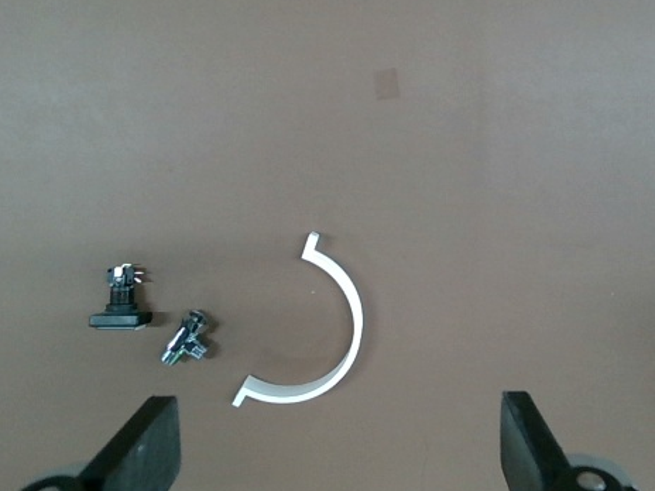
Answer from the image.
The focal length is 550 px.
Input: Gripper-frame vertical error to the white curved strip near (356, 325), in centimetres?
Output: down 10.0
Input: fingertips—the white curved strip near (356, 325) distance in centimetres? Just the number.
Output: 39.7
